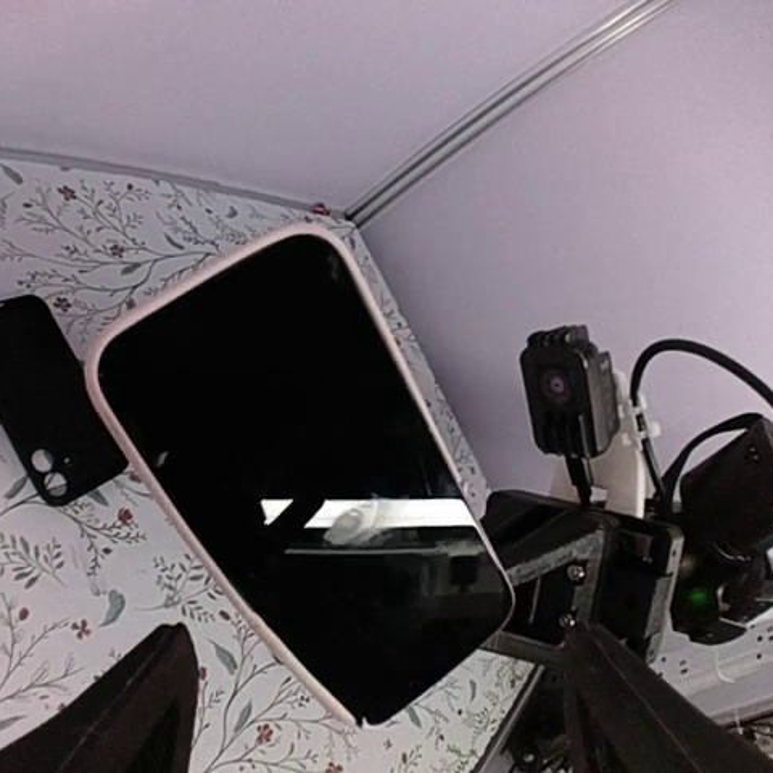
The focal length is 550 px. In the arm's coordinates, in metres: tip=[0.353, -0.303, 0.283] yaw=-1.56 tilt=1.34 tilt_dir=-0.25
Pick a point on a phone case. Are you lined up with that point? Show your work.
Phone case: pixel (281, 651)
Spot straight below the gripper: (14, 699)
Error right in the picture ≈ 0.020 m
Error up in the picture ≈ 0.015 m
Picture right, in the arm's axes = (cos(yaw), sin(yaw)) = (cos(-1.56), sin(-1.56)) = (0.011, -1.000)
Picture up, in the arm's axes = (-sin(yaw), cos(yaw)) = (1.000, 0.011)
Move = error right · picture right + error up · picture up = 0.020 · (0.011, -1.000) + 0.015 · (1.000, 0.011) = (0.015, -0.020) m
New position = tip + move = (0.353, -0.303) + (0.015, -0.020) = (0.368, -0.323) m
Distance to move = √(0.015² + (-0.020)²) = 0.025 m
Lined up (within 0.02 m)? 0.025 ≥ 0.02, so no
